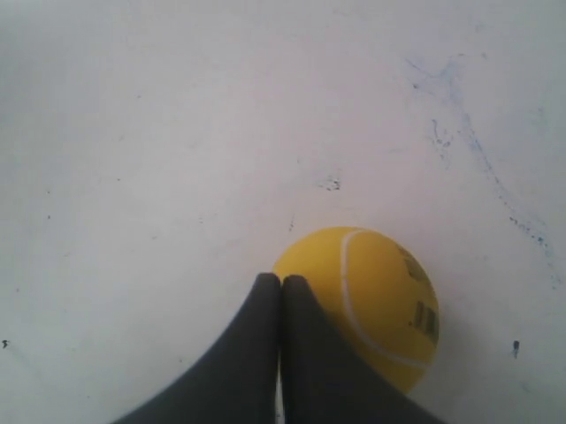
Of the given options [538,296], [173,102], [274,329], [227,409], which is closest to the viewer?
[227,409]

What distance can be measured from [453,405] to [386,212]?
0.256 ft

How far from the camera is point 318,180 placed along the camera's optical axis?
19.4cm

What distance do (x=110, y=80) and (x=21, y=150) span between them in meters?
0.057

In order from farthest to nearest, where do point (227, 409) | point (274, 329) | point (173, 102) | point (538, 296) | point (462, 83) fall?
point (173, 102) > point (462, 83) > point (538, 296) > point (274, 329) > point (227, 409)

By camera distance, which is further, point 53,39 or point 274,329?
point 53,39

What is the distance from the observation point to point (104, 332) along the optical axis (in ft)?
0.643

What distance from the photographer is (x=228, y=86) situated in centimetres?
21.1

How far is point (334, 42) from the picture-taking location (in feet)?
0.677

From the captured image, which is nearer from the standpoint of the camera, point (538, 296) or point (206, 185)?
point (538, 296)

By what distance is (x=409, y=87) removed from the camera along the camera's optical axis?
196 millimetres

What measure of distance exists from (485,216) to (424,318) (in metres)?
0.069

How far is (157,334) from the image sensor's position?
19.2cm

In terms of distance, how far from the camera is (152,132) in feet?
0.697

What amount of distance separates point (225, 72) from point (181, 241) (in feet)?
0.276

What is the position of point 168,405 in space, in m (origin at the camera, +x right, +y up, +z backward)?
(-0.016, -0.030, -0.061)

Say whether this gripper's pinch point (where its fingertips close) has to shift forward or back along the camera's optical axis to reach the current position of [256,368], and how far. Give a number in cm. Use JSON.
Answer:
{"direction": "back", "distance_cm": 4.7}

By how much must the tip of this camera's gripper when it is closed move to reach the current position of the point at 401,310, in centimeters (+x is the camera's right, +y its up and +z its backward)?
(3.5, -0.2, -0.6)

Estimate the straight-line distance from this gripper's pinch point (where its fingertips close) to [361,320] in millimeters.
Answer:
23

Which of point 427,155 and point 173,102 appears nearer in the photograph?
point 427,155

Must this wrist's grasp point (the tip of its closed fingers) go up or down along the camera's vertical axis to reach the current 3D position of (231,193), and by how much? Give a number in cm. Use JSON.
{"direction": "up", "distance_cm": 3.2}

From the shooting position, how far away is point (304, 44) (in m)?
0.209

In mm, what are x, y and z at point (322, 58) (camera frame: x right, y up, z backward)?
(19, 64, -206)

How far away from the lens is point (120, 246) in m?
0.203

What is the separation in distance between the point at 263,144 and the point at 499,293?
11.6 cm

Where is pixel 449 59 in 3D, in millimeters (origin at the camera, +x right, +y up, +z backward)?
(75, 60, -195)

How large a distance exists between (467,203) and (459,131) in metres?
0.032
